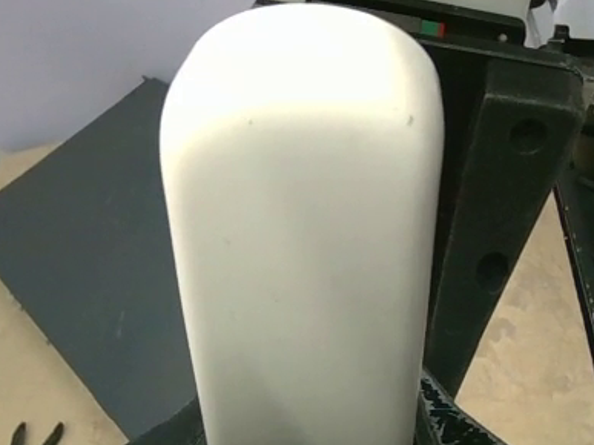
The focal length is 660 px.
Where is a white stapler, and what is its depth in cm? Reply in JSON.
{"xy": [303, 192], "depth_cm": 6.8}
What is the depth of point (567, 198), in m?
0.564
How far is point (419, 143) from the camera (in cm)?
6.7
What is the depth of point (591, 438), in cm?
43.8
